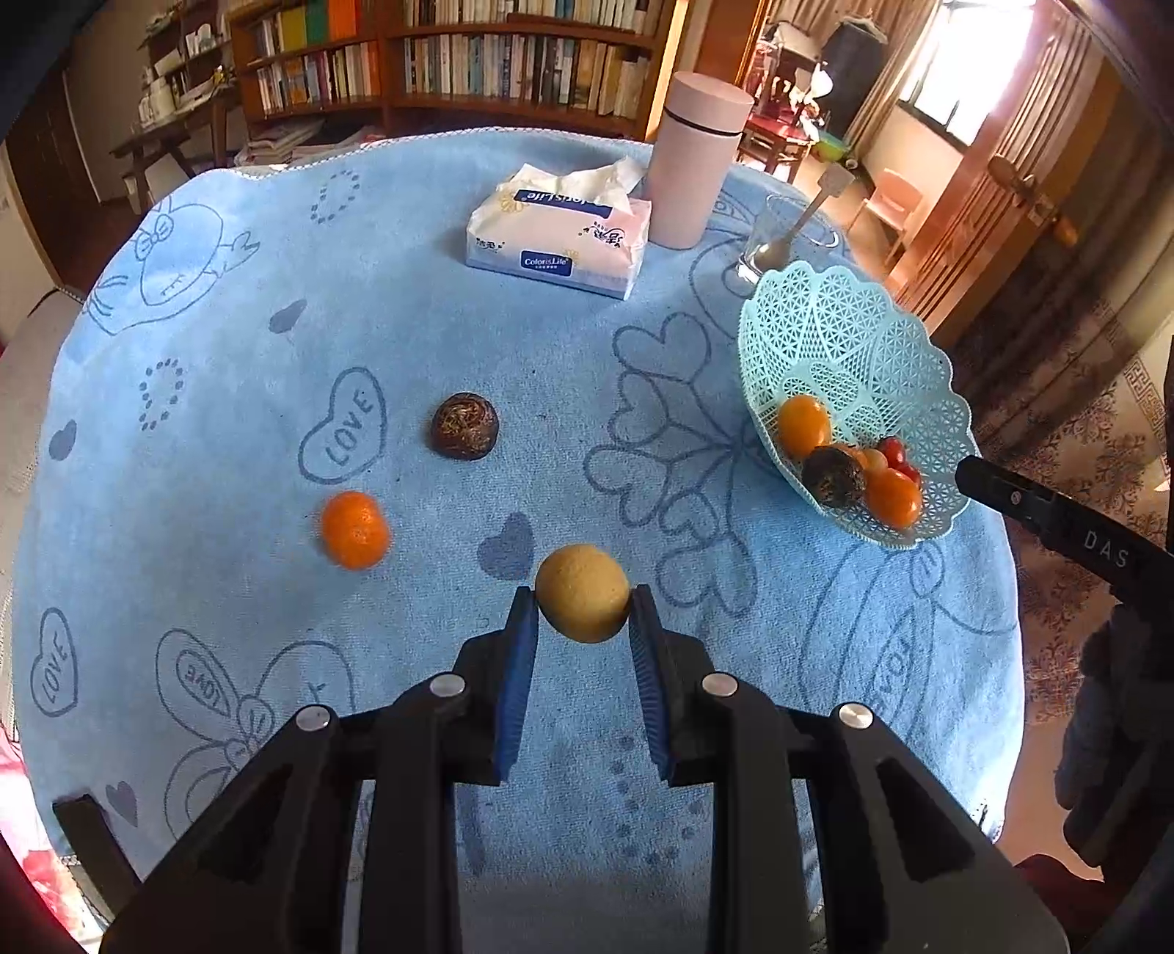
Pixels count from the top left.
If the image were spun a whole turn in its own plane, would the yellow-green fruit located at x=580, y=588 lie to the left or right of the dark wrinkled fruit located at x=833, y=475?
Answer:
left
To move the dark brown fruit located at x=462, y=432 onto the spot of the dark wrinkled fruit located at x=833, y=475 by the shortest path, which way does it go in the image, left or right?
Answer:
right
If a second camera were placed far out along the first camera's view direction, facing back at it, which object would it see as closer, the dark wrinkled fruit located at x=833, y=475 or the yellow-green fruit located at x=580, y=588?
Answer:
the dark wrinkled fruit
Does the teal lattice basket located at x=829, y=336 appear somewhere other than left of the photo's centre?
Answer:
yes
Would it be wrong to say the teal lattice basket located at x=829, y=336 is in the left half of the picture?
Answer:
yes
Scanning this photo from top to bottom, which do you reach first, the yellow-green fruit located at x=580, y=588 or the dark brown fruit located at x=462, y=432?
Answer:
the dark brown fruit
